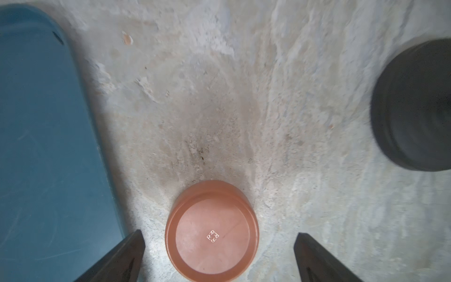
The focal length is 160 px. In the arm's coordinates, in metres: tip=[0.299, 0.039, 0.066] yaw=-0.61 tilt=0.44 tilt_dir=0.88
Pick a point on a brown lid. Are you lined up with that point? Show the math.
Brown lid: pixel (212, 234)
Where the gripper would land: (217, 210)
Offset right in the picture ≈ -0.004 m
Offset up in the picture ≈ -0.021 m
Picture right, in the arm's axes = (cos(yaw), sin(yaw)) = (cos(-0.61), sin(-0.61)) = (0.820, -0.573)
Picture up, in the arm's axes = (-sin(yaw), cos(yaw)) = (0.573, 0.820)
Move = offset right * picture right + offset up * picture up = -0.004 * (0.820, -0.573) + (-0.021) * (0.573, 0.820) = (-0.015, -0.015) m
New position = tip + move = (0.299, 0.039) + (-0.015, -0.015) = (0.284, 0.024) m
Length of the move = sqrt((-0.015)^2 + (-0.015)^2) = 0.021 m
Lined up (within 0.02 m)? 0.021 >= 0.02, so no
